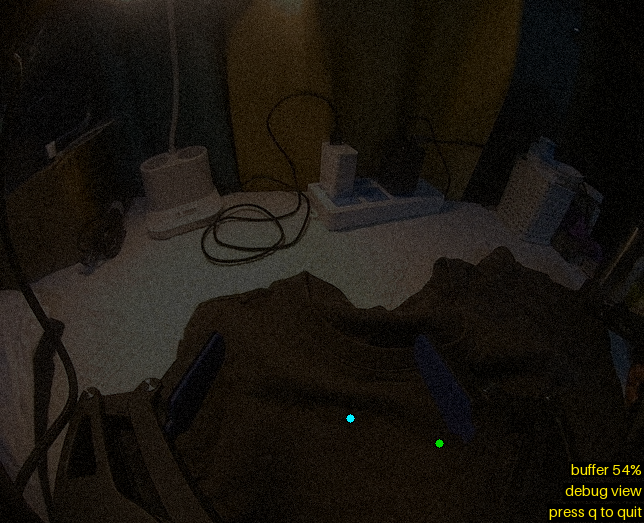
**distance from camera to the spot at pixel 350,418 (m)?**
Approx. 0.138 metres

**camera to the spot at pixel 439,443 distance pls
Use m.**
Approx. 0.123 metres

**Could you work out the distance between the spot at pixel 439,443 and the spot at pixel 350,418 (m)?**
Approx. 0.068 metres

